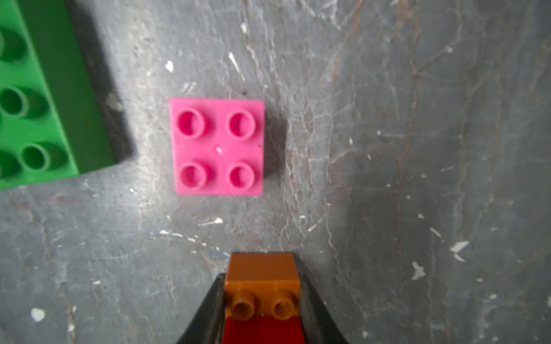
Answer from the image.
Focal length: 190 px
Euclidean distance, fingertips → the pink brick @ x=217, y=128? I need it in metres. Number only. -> 0.073
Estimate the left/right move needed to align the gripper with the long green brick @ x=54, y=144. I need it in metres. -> 0.072 left
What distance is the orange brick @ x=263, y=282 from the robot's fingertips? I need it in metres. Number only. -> 0.017
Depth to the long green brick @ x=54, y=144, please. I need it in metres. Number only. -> 0.065
